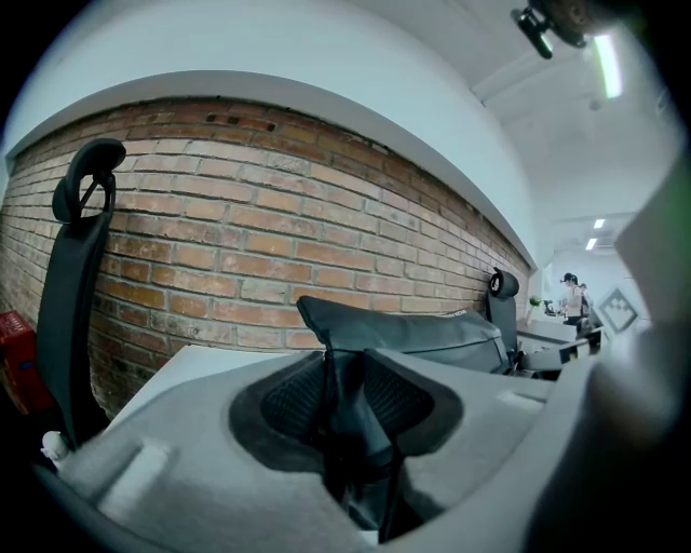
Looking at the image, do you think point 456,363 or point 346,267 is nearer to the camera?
point 456,363

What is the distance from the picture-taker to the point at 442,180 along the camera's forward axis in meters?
0.57

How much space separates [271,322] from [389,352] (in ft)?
1.18

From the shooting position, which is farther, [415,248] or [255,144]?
[415,248]

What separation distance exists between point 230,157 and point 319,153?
0.814 feet

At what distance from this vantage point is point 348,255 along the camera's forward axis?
1.501 feet

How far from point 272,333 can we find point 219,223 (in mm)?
301

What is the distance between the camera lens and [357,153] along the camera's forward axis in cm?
46.3

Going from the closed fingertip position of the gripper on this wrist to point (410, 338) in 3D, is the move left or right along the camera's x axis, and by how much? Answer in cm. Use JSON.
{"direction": "right", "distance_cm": 5.2}

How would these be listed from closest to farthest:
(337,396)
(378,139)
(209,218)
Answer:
(337,396) < (209,218) < (378,139)

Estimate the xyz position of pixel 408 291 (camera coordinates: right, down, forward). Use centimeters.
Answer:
(22.2, 5.7, 55.1)

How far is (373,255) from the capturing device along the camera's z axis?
489 mm

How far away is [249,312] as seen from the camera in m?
0.36

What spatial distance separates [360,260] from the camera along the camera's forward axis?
1.550ft

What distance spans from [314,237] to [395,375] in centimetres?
39.1

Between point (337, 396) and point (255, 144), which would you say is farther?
point (255, 144)

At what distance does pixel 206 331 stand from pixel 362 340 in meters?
0.41

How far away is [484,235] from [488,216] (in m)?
0.13

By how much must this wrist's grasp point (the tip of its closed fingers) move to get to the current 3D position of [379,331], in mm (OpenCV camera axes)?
(21, -5, 24)

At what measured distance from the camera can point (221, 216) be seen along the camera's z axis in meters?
0.33

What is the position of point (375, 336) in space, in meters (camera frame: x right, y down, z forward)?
(0.024, 0.051, 0.129)

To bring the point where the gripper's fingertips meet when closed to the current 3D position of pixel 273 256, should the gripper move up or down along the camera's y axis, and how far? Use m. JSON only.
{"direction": "up", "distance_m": 0.099}

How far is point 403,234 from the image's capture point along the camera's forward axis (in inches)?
21.14

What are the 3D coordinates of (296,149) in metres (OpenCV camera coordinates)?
(-0.141, -0.358, 0.388)

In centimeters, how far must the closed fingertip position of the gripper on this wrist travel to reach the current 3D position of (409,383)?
5.0

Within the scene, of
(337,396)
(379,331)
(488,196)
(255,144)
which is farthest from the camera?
(488,196)

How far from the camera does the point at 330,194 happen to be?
0.43 meters
